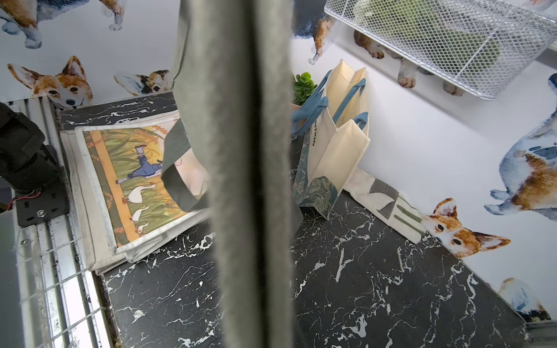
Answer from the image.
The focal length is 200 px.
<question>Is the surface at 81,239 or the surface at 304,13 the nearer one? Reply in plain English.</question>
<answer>Of the surface at 81,239 and the surface at 304,13, nearest the camera position is the surface at 81,239.</answer>
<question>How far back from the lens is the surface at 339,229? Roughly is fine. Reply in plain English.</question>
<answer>The surface at 339,229 appears at a camera distance of 20 inches.</answer>
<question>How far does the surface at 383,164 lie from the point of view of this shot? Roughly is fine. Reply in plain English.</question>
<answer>From the viewpoint of this photo, the surface at 383,164 is 25 inches away.</answer>
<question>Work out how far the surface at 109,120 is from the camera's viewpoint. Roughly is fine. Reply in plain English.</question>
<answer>Seen from the camera, the surface at 109,120 lies at a depth of 22 inches.</answer>
